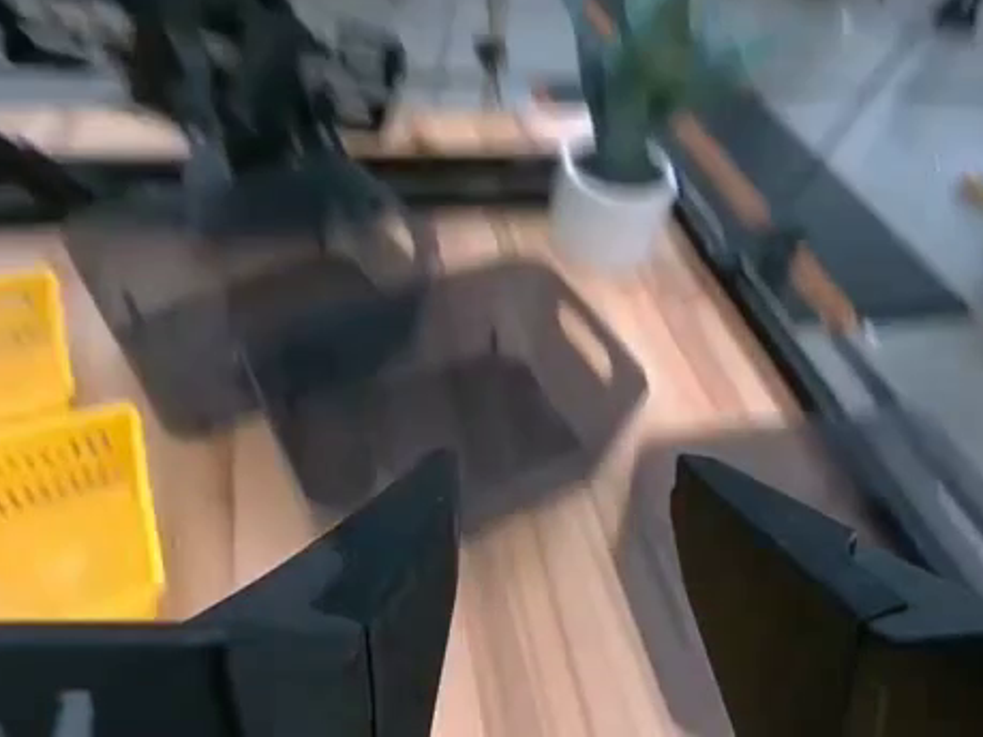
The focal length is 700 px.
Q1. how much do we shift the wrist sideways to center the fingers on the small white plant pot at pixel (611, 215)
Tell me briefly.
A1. 6.6 centimetres to the right, approximately.

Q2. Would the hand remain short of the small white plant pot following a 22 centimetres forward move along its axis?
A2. yes

